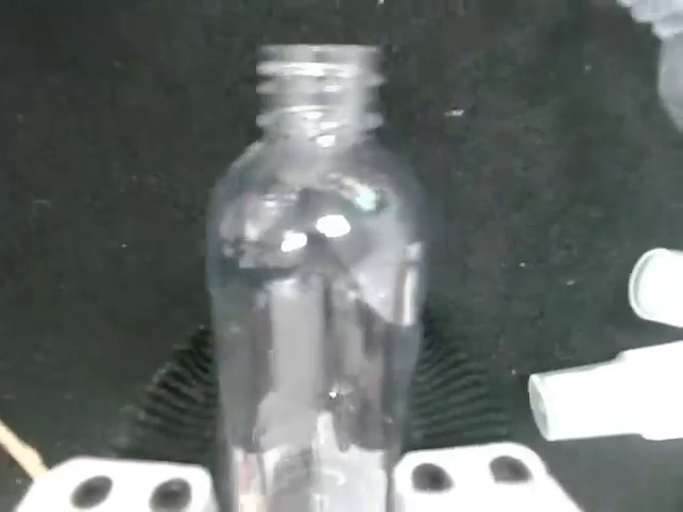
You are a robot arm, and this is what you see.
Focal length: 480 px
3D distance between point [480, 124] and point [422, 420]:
6 cm
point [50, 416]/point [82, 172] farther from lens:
Point [50, 416]
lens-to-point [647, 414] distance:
12 cm
